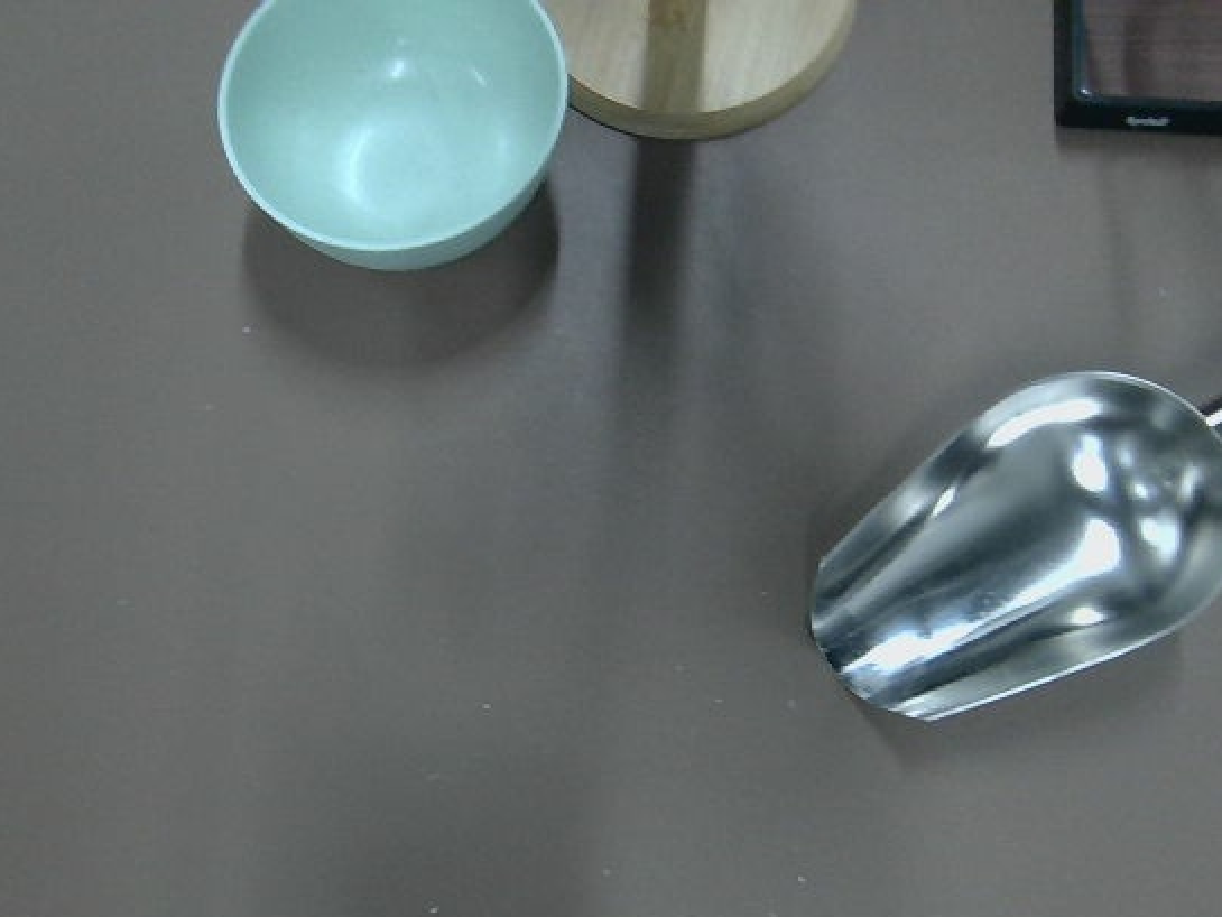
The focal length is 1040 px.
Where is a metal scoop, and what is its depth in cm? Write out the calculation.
Pixel: (1075, 525)
Endpoints: (991, 409), (1087, 665)
Apparent size = √((1087 - 991)² + (665 - 409)²) = 273 px
Actual size ≈ 9.6 cm
Depth = focal length · actual size / apparent size = 1040 · 9.6 / 273 = 36.6 cm
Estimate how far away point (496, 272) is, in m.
0.436
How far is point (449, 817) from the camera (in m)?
0.386
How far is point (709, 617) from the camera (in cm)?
39.7
